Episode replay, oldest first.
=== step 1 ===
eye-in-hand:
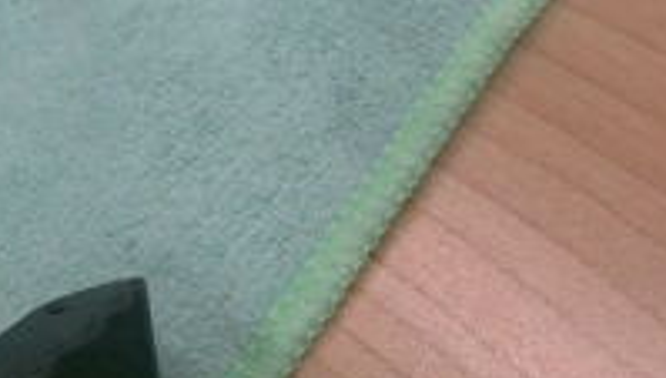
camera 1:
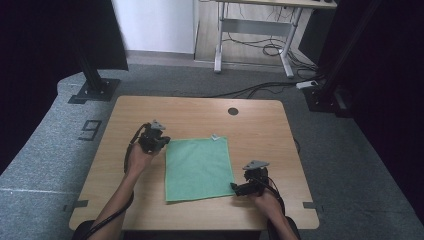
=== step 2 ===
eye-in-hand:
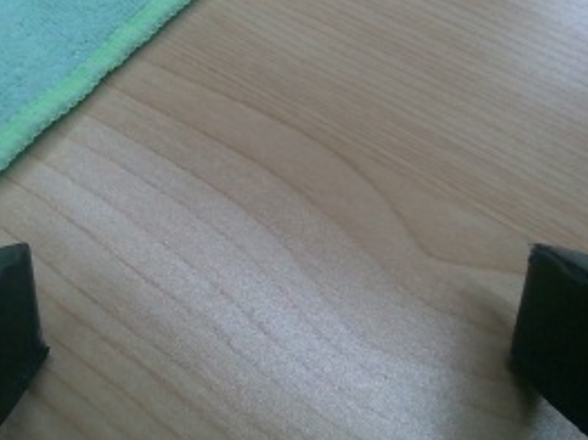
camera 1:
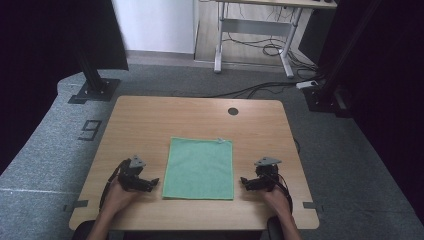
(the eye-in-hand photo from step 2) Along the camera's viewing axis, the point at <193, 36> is 0.132 m out.
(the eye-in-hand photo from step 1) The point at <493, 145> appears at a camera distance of 0.113 m.
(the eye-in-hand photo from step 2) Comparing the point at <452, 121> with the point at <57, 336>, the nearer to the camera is the point at <57, 336>.
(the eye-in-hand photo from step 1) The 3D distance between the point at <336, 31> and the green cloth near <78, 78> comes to 0.043 m.
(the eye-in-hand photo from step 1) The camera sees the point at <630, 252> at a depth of 0.101 m.
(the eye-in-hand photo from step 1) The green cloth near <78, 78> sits 0.130 m from the camera.
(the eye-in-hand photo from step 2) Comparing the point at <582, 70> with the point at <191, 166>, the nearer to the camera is the point at <191, 166>.
